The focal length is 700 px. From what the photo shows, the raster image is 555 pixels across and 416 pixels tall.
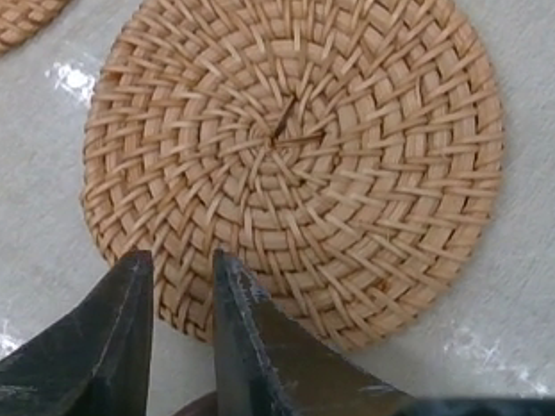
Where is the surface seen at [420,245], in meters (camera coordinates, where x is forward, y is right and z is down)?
(0.158, 0.031, 0.008)

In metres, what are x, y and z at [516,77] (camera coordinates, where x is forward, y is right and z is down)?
(0.163, 0.053, -0.029)

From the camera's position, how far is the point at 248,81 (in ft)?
0.546

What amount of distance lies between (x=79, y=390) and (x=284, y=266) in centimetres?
9.0

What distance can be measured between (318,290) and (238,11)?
6.9cm

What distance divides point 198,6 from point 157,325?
7.9 centimetres

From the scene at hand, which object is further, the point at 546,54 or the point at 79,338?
the point at 546,54

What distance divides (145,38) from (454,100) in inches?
2.94

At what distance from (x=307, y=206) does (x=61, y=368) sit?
0.089 meters

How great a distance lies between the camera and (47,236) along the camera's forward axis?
0.175 meters

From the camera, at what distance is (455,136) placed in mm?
159

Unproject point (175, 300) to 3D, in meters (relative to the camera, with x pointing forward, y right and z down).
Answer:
(0.165, -0.024, 0.022)

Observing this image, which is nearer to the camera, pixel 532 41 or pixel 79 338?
pixel 79 338

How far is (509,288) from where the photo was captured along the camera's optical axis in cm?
16.0

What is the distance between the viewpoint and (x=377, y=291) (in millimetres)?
159

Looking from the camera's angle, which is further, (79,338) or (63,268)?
(63,268)

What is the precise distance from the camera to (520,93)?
0.532 ft

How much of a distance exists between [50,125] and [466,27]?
10.4 centimetres

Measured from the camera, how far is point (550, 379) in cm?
15.8

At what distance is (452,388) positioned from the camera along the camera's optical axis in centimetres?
16.0

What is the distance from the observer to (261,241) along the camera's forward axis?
16.3 centimetres
